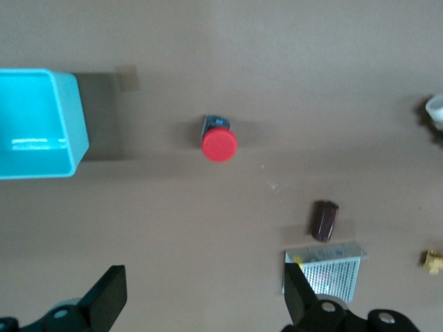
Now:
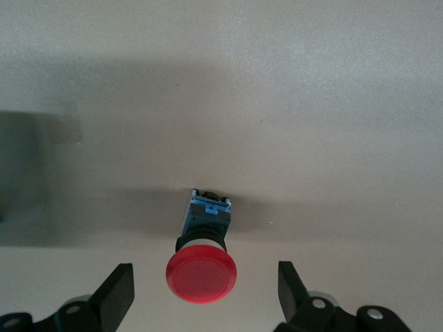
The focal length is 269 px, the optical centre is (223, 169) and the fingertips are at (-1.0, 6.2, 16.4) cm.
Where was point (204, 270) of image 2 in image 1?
[221, 139]
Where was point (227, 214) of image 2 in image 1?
[228, 124]
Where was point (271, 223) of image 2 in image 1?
[254, 134]
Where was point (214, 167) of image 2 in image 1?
[218, 100]
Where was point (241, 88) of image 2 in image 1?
[231, 52]
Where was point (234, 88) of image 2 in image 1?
[226, 51]
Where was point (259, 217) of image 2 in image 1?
[247, 131]
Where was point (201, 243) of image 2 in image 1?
[217, 129]
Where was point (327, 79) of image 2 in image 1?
[278, 43]
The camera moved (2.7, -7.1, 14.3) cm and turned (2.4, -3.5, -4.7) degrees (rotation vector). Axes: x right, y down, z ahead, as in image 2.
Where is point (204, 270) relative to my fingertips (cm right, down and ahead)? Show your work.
Same point in image 1: (221, 139)
Lens distortion: small
Corrected for the turn = (221, 139) rotated by (-2.4, 3.5, 4.7) degrees = (239, 151)
Parallax in y = 151 − 270 = -119 px
Pixels from centre = 151 − 169 = -18 px
Depth = (focal length × move down − pixels from centre × move ahead) / parallax = (269 × (-7.1) − (-18) × 14.3) / (-119) = (-1909.9 − (-257.4)) / (-119) = -1652.5 / (-119) = 13.9 cm
Right of the camera = (x − centre x) × depth / focal length = (204 − 223) × 13.9 / 269 = -1.0 cm
Down from the camera = (y − centre y) × depth / focal length = (270 − 169) × 13.9 / 269 = 5.2 cm
Offset = (right, down, depth) − fingertips = (-1.0, 5.2, 13.9) − (-1.0, 6.2, 16.4) = (0.0, -1.0, -2.5) cm
Between the fingers? maybe
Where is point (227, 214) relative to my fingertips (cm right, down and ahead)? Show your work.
Same point in image 1: (228, 124)
Lens distortion: small
Corrected for the turn = (228, 124) rotated by (-2.4, 3.5, 4.7) degrees = (248, 137)
Parallax in y = 137 − 214 = -77 px
Pixels from centre = 137 − 169 = -32 px
Depth = (focal length × move down − pixels from centre × move ahead) / parallax = (269 × (-7.1) − (-32) × 14.3) / (-77) = (-1909.9 − (-457.6)) / (-77) = -1452.3 / (-77) = 18.9 cm
Right of the camera = (x − centre x) × depth / focal length = (227 − 223) × 18.9 / 269 = 0.3 cm
Down from the camera = (y − centre y) × depth / focal length = (214 − 169) × 18.9 / 269 = 3.2 cm
Offset = (right, down, depth) − fingertips = (0.3, 3.2, 18.9) − (-1.0, 6.2, 16.4) = (1.3, -3.0, 2.5) cm
Between the fingers? no
